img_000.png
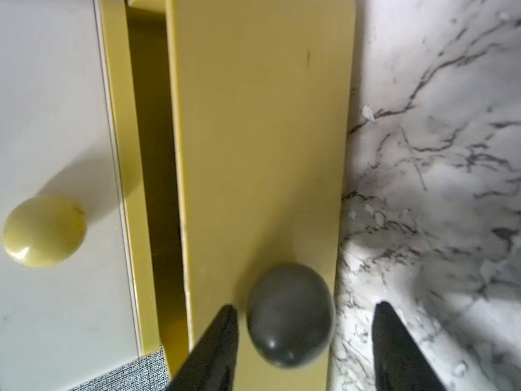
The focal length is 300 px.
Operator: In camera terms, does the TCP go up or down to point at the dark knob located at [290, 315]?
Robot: Up, in its own frame.
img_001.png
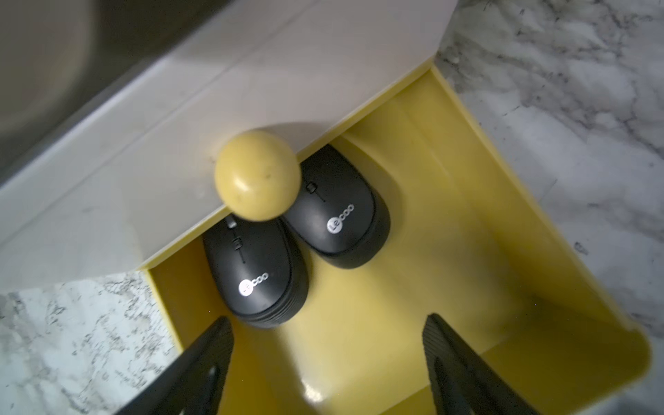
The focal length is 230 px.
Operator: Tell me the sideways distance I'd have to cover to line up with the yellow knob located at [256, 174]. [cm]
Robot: 2.0 cm left.
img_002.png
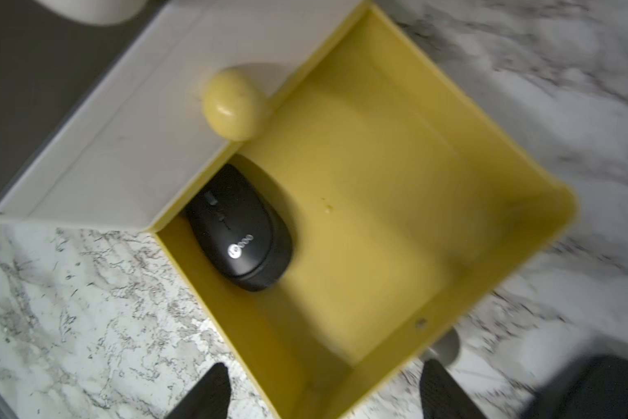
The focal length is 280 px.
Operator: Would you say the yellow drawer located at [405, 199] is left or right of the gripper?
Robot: Should be right.
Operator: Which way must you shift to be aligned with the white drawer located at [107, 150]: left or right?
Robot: The answer is left.
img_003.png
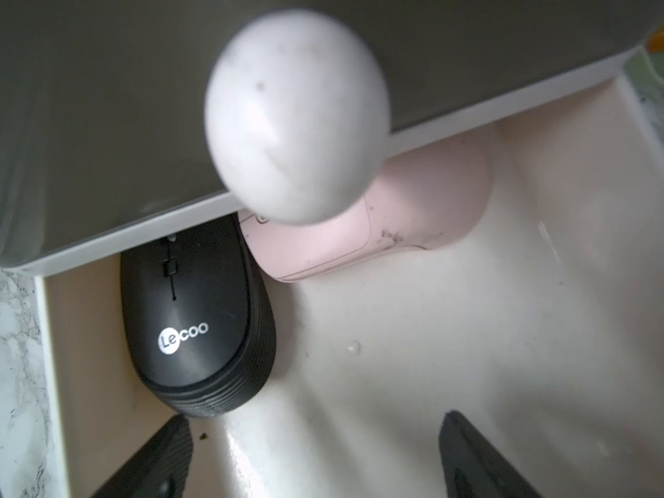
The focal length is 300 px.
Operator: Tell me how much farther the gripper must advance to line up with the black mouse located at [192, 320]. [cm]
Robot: Approximately 4.7 cm.
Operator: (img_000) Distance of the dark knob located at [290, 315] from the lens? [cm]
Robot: Somewhere near 8.3 cm.
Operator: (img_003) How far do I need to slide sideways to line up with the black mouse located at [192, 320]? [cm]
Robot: About 5.3 cm left, I think.
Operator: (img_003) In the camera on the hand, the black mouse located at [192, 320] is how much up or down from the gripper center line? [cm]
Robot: Looks like 0.7 cm up.
